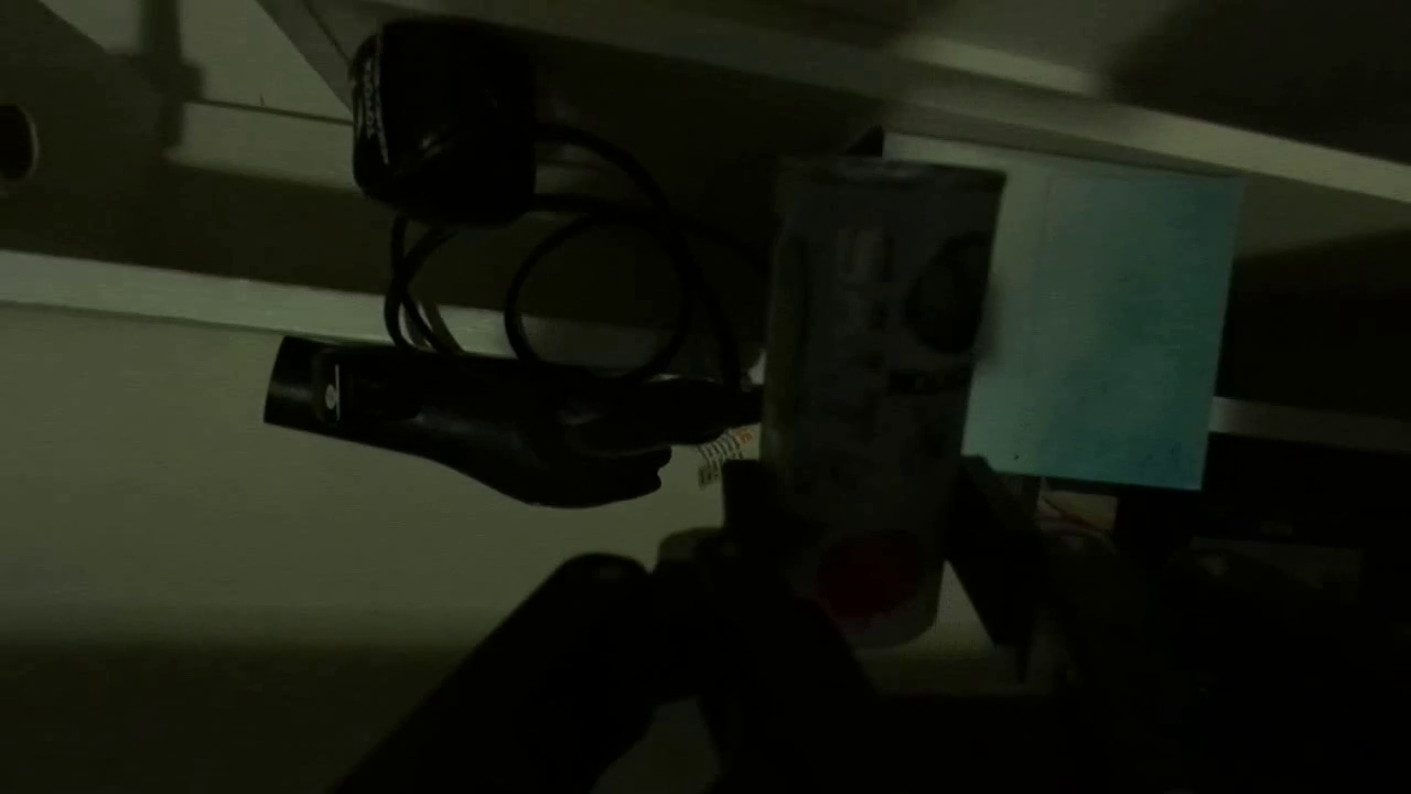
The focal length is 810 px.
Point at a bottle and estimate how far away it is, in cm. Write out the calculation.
Pixel: (871, 332)
Opposite edges: (764, 386), (966, 415)
Size in pixels = √((966 − 764)² + (415 − 386)²) = 204 px
Actual size ≈ 3.7 cm
Distance = focal length × actual size / size in pixels = 810 × 3.7 / 204 = 14.7 cm
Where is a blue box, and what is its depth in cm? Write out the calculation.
Pixel: (1119, 332)
Opposite edges: (1028, 475), (1068, 158)
Size in pixels = √((1068 − 1028)² + (475 − 158)²) = 320 px
Actual size ≈ 10.6 cm
Distance = focal length × actual size / size in pixels = 810 × 10.6 / 320 = 26.8 cm
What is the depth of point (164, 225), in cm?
53.0
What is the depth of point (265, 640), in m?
0.597
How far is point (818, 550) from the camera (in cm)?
15.0
